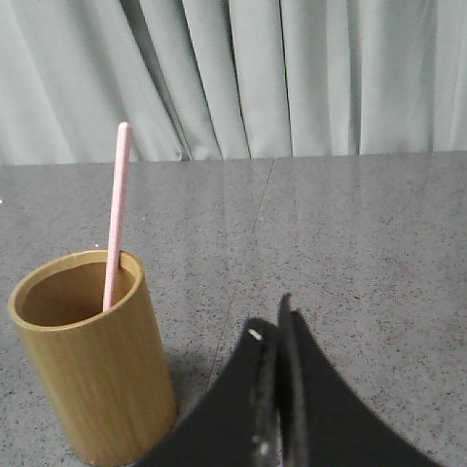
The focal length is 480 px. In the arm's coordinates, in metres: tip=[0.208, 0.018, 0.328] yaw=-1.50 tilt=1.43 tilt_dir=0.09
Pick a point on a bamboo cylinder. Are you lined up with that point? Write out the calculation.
Bamboo cylinder: pixel (94, 360)
Going straight down, the gripper lands: below the image
Gap right in the image ≈ -0.121 m
Gap up in the image ≈ 0.125 m
Image right, in the arm's axes = (cos(yaw), sin(yaw)) = (cos(-1.50), sin(-1.50)) = (0.071, -0.997)
Image up, in the arm's axes = (-sin(yaw), cos(yaw)) = (0.997, 0.071)
Move = gap right × image right + gap up × image up = -0.121 × (0.071, -0.997) + 0.125 × (0.997, 0.071) = (0.116, 0.130) m
Goal = tip + move = (0.208, 0.018) + (0.116, 0.130) = (0.324, 0.148) m
Length of the move = √(0.116² + 0.130²) = 0.174 m
Lined up (within 0.02 m)? 0.174 ≥ 0.02, so no
